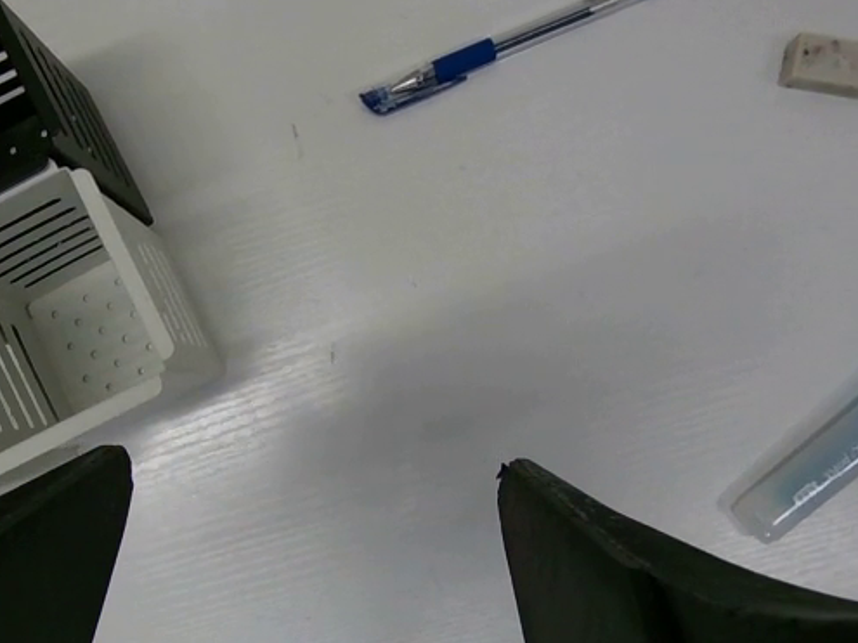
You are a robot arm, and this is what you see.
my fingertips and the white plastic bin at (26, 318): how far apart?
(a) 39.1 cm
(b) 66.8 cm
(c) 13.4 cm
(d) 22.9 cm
d
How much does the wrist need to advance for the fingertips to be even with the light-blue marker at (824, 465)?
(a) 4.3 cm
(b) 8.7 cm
b
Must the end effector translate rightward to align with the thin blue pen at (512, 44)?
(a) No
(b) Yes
b
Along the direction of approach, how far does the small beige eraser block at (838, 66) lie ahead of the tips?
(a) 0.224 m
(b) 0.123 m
a
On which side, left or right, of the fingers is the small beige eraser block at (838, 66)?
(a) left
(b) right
b
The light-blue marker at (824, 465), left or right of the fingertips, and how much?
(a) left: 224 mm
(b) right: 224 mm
b
